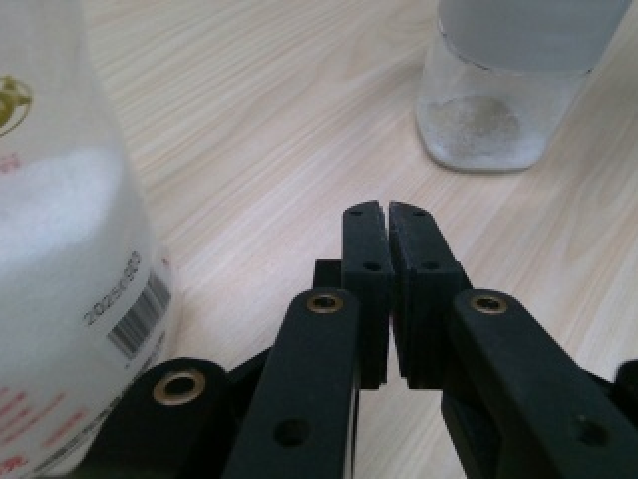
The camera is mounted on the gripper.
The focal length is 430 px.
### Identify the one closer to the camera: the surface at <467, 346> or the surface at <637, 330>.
the surface at <467, 346>

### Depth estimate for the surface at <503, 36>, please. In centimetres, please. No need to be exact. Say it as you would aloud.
seventeen centimetres

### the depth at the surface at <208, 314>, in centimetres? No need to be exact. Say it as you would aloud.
nineteen centimetres

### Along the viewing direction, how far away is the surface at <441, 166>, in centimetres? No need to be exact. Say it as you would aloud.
twenty-five centimetres

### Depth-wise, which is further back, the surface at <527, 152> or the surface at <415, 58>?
the surface at <415, 58>

